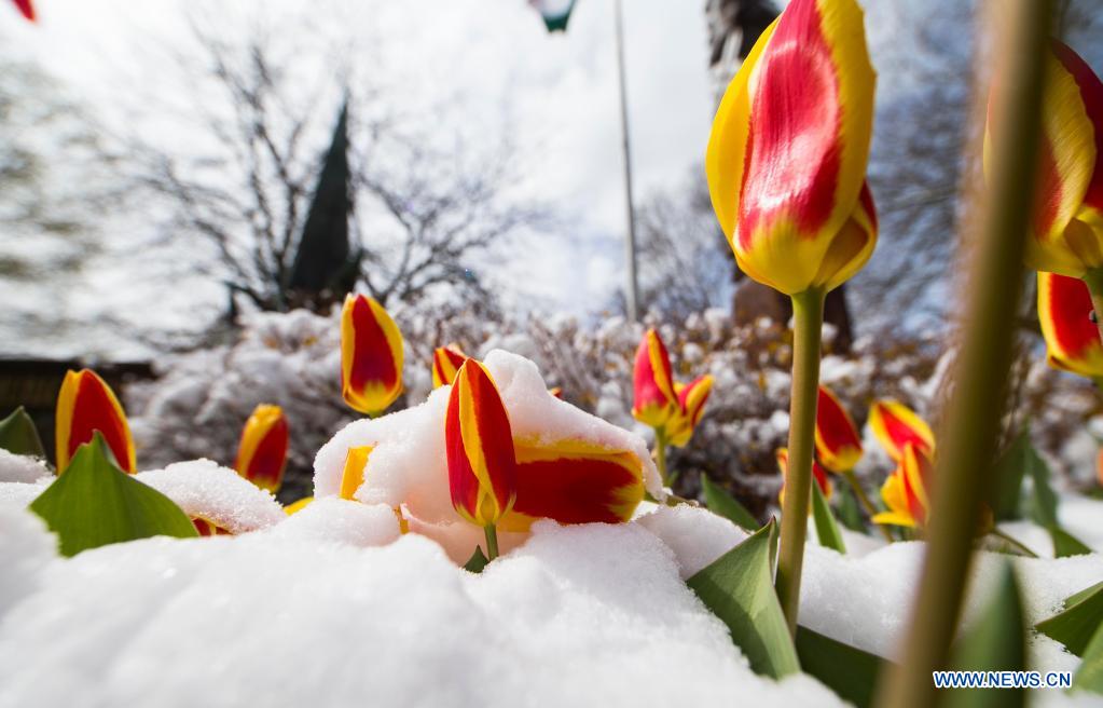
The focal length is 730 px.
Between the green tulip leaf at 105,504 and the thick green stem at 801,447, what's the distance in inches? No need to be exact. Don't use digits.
ten inches
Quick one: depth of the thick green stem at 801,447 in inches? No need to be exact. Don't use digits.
ten inches
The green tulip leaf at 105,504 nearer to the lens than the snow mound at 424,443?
yes
